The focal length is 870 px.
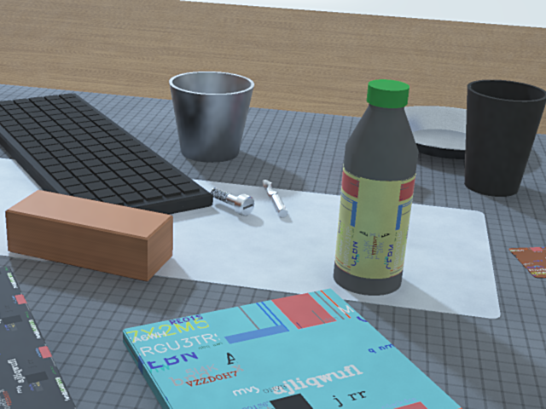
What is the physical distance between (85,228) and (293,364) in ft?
0.69

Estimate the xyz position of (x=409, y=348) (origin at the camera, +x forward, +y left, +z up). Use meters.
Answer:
(0.608, -0.095, -0.101)

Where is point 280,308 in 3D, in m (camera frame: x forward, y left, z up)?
(0.628, -0.005, -0.075)

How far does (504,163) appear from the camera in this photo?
856mm

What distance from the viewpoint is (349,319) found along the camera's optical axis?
2.034ft

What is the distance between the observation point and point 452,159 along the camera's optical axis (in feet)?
3.18

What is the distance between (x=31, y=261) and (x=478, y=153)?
17.41 inches

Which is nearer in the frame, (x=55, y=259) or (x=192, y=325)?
(x=192, y=325)

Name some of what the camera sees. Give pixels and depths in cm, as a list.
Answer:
- keyboard (88,154): 87.3 cm
- block (90,234): 67.1 cm

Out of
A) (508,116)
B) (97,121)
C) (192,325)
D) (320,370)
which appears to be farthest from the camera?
(97,121)

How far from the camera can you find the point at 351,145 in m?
0.64

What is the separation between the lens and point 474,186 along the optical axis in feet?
2.89

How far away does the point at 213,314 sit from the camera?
61.4cm

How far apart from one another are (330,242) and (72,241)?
221 mm

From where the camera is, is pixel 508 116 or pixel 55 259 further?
pixel 508 116

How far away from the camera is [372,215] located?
64.6cm

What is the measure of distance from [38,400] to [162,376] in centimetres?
9.2

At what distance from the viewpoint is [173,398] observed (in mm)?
522
